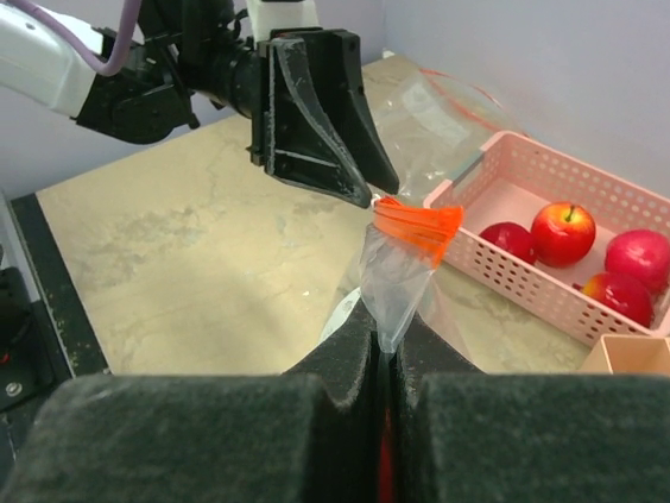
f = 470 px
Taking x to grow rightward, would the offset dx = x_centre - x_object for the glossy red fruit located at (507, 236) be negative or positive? negative
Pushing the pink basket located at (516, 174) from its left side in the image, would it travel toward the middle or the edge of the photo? the edge
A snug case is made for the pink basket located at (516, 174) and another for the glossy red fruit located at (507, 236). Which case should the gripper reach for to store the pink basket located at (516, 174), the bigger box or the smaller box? the bigger box
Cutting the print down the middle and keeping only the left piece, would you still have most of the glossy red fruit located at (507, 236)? no
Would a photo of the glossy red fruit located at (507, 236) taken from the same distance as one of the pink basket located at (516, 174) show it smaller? yes
